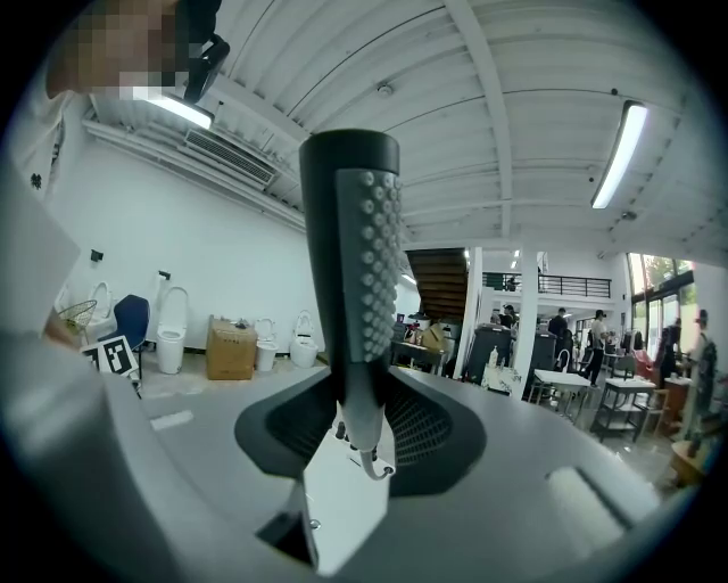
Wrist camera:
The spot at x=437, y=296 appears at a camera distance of 4.4 m.
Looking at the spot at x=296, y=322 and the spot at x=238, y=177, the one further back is the spot at x=296, y=322.
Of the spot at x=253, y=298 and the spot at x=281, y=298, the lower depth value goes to the spot at x=253, y=298.
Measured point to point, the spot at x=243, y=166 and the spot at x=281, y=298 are 2.2 m apart.
